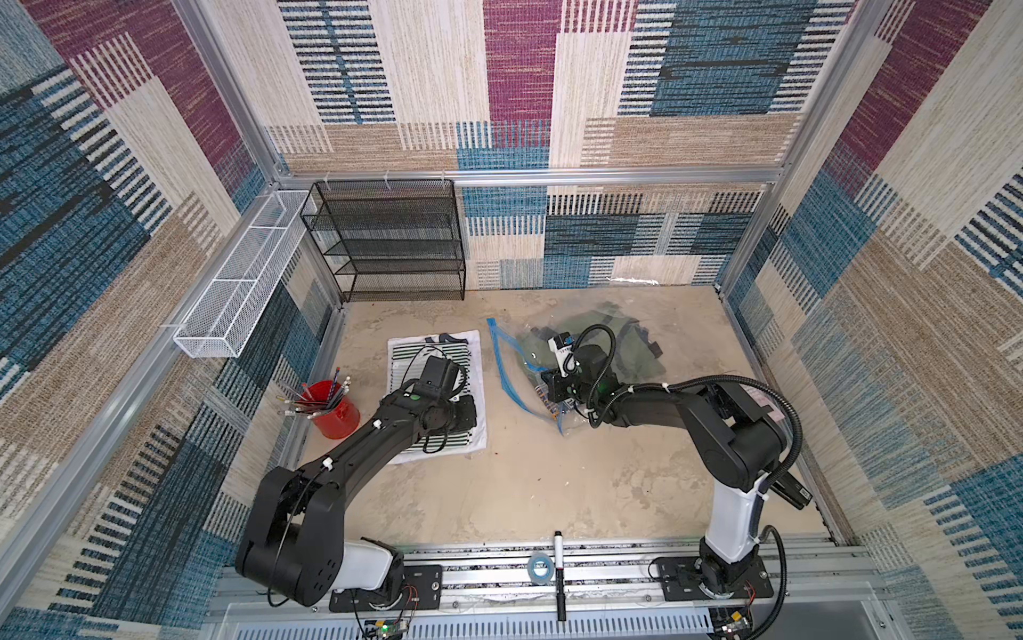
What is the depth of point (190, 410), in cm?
70.5
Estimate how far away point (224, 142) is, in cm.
80.0
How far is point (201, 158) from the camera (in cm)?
73.5
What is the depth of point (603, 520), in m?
0.823
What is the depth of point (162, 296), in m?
0.651
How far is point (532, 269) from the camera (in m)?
1.213
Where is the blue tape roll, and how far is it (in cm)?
(538, 580), 75.6 cm
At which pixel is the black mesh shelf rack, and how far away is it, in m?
(378, 240), 1.122 m
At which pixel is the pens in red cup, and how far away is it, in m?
(310, 406), 0.885 m
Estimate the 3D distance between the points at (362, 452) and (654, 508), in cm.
61.7
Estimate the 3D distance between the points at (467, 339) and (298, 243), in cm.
46.0
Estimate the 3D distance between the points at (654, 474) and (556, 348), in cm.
34.8
